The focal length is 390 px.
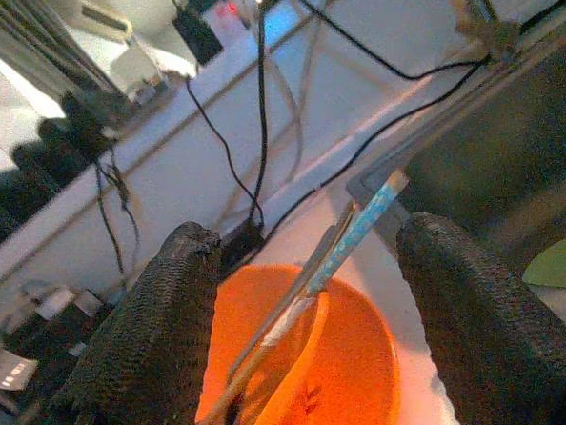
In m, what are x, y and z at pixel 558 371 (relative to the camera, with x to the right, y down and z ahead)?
(0.040, 0.023, 0.056)

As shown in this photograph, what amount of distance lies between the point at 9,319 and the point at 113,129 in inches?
14.60

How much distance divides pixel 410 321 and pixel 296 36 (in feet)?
1.323

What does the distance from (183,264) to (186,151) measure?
19.69 inches

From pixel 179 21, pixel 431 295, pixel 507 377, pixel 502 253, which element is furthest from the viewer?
pixel 179 21

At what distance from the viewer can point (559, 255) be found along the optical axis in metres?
0.419

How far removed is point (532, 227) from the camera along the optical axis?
0.472m

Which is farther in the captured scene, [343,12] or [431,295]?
[343,12]

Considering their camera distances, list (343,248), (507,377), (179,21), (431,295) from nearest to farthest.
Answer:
(507,377) < (431,295) < (343,248) < (179,21)

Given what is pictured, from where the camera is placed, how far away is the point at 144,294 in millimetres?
73

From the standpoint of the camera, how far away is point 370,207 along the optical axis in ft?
0.660

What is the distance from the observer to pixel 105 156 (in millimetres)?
548

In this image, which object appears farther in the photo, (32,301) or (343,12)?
(32,301)

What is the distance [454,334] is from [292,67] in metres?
0.495

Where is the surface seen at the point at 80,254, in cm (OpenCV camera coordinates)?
(-32.7, 6.9, 62.0)

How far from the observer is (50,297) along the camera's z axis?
0.575 m

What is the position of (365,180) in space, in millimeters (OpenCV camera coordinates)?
(105, -40, 493)

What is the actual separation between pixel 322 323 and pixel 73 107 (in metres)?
0.551

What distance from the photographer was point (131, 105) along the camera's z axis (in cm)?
49.4

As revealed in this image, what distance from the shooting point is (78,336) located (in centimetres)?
55.4

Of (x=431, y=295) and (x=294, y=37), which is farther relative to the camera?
(x=294, y=37)

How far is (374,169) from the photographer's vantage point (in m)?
0.501

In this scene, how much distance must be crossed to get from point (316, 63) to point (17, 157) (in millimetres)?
499
